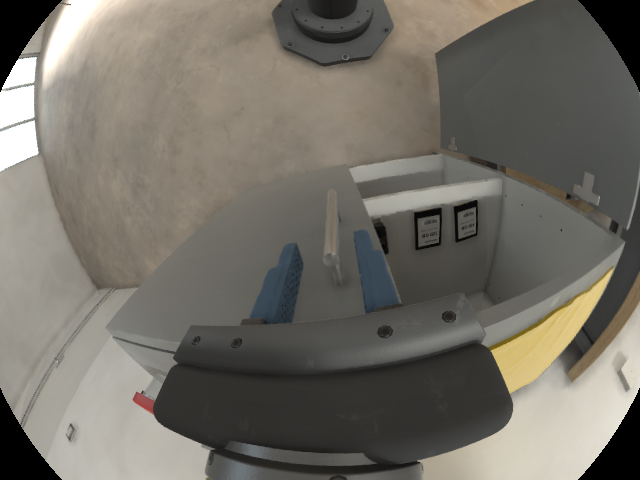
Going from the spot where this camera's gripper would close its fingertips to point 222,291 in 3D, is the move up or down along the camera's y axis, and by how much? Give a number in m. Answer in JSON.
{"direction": "down", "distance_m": 0.050}

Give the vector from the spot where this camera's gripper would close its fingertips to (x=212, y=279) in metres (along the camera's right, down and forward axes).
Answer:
(-0.139, 0.043, 0.084)

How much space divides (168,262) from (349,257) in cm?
34.2

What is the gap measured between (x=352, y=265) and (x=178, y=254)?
347 mm

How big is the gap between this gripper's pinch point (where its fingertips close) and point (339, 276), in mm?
32

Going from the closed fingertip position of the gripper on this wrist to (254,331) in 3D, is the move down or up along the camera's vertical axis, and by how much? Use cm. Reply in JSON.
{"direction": "down", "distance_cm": 2.7}

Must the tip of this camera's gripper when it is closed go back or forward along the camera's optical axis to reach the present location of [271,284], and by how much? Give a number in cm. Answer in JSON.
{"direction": "back", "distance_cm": 4.1}

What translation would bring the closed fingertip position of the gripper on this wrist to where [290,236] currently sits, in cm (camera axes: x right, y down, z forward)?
(-4.6, -1.1, 13.8)

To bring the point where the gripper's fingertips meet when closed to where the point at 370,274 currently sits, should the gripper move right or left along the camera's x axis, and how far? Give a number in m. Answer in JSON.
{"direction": "right", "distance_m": 0.019}

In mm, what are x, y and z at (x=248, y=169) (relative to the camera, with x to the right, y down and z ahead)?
(-310, -306, 852)

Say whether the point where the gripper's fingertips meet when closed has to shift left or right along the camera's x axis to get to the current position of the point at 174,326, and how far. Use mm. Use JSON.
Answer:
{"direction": "left", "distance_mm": 156}

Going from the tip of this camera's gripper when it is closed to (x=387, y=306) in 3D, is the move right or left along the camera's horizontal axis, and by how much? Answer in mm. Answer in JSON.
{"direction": "right", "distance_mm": 21}

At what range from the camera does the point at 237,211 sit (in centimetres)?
51.0

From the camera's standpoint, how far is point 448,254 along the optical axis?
0.487 meters

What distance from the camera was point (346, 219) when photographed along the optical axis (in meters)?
0.296

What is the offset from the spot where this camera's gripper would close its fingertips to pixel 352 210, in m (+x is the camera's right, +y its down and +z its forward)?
(0.044, -0.051, 0.166)

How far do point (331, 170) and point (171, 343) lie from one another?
64.6 centimetres

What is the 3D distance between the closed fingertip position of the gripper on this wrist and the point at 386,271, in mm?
61

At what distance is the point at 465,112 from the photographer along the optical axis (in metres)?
0.460

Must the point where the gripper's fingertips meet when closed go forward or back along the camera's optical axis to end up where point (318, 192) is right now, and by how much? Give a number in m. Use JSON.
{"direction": "forward", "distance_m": 0.308}
